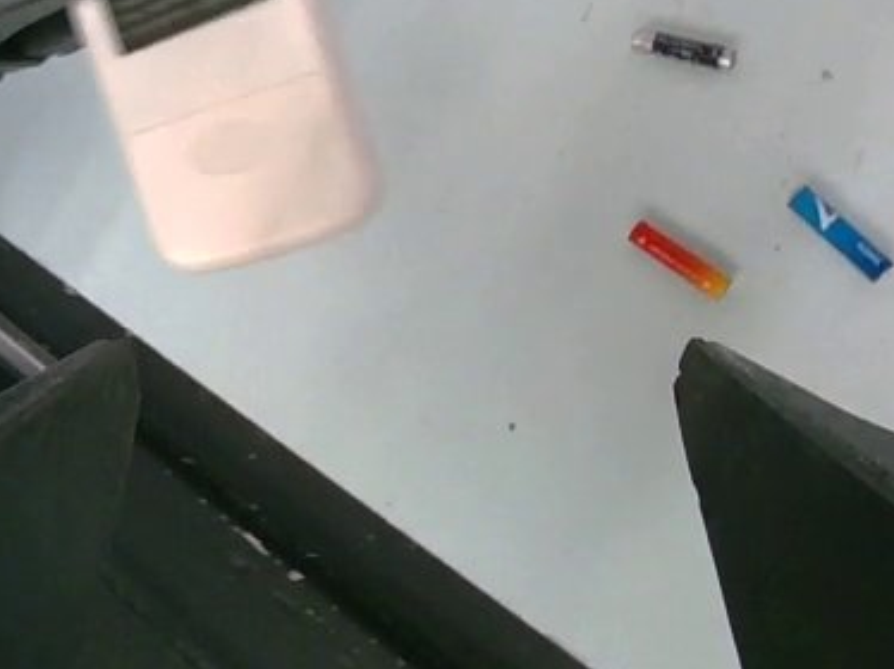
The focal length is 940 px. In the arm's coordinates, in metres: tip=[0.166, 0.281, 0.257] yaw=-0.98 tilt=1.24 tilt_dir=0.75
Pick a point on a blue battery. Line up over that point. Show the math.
Blue battery: pixel (809, 204)
Going straight down, the gripper lands at: (674, 478)
Gap right in the image: about 0.061 m
Gap up in the image: about 0.099 m
Image right, in the arm's axes = (cos(yaw), sin(yaw)) = (cos(-0.98), sin(-0.98)) = (0.557, -0.830)
Image up, in the arm's axes = (-sin(yaw), cos(yaw)) = (0.830, 0.557)
Move = gap right * image right + gap up * image up = 0.061 * (0.557, -0.830) + 0.099 * (0.830, 0.557) = (0.116, 0.005) m
New position = tip + move = (0.166, 0.281) + (0.116, 0.005) = (0.282, 0.286) m
Length of the move = sqrt(0.116^2 + 0.005^2) = 0.116 m
Lined up before moving (within 0.02 m)? 0.116 >= 0.02, so no
